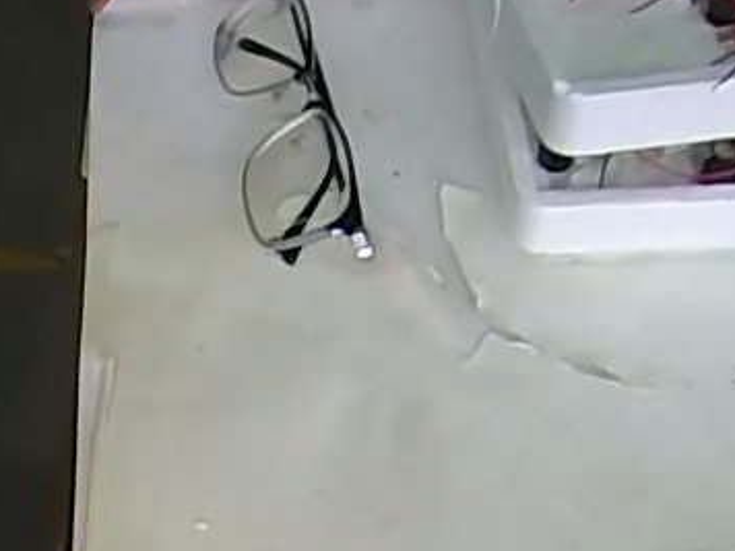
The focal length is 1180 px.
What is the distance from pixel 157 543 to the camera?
0.328m

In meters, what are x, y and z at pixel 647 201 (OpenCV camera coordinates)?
(0.090, -0.024, 0.396)

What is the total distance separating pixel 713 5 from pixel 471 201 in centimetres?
10.0

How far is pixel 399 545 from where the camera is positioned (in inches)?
13.11

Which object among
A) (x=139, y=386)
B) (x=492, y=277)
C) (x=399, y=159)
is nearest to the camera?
(x=139, y=386)

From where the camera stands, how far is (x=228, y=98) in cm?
45.5

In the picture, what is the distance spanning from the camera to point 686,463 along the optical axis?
353 mm

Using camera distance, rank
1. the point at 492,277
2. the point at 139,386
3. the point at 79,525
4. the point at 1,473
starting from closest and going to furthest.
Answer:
the point at 79,525 → the point at 139,386 → the point at 492,277 → the point at 1,473

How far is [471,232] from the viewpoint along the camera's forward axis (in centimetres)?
41.0

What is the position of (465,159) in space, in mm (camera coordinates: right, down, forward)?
(35, -41, 427)

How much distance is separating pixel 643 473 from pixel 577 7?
0.537 ft

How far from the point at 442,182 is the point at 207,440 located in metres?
0.134

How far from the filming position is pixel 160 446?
355mm

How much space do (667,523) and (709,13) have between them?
16.5cm

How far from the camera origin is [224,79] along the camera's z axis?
462 millimetres

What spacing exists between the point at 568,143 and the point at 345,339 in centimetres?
9.2

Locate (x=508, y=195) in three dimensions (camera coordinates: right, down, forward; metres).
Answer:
(0.048, -0.028, 0.416)

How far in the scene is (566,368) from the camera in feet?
1.237

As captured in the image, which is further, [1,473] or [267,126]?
[1,473]

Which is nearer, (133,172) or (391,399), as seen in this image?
(391,399)

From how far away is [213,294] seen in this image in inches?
15.44

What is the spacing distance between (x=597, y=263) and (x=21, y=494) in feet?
3.381

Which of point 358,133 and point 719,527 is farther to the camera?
point 358,133
